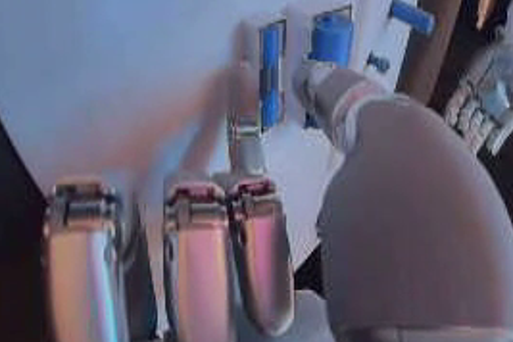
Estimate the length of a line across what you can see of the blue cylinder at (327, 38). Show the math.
Real span ≈ 2.3 cm
Edges: (311, 37), (350, 40)
Span in the image = √((350 - 311)² + (40 - 37)²) = 39 px
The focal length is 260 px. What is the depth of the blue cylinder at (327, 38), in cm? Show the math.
Depth = focal length · real span / span in the image = 260 · 2.3 / 39 = 15.3 cm
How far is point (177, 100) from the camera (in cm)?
12.2
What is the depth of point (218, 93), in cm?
13.9
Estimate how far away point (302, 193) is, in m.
0.28
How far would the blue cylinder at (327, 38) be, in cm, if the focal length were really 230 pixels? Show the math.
Depth = focal length · real span / span in the image = 230 · 2.3 / 39 = 13.6 cm
